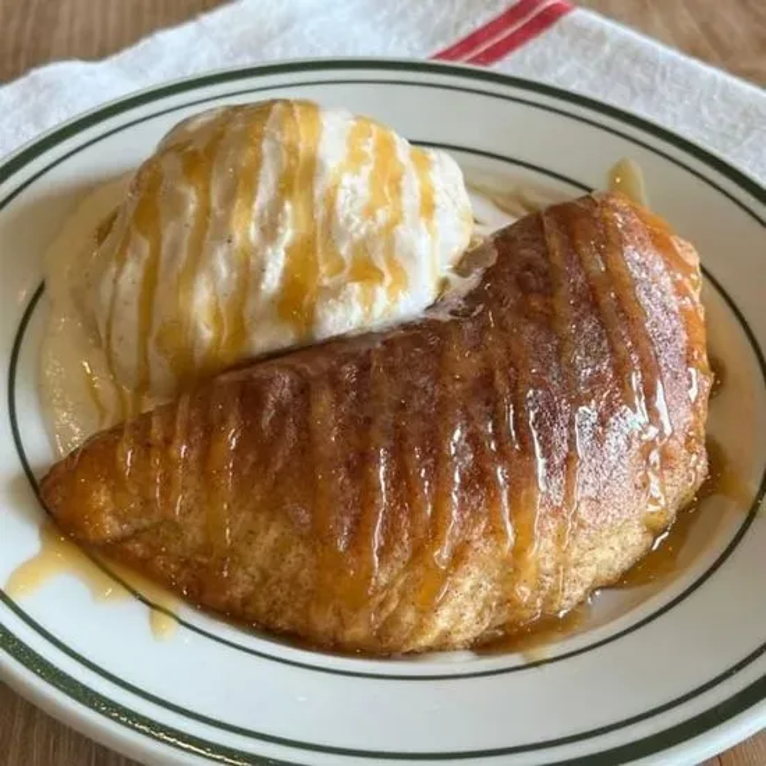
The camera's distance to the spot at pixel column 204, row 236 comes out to 361 mm.
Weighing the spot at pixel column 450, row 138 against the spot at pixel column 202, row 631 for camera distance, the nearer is the spot at pixel column 202, row 631.
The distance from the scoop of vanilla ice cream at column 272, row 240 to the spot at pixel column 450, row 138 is 85 mm.
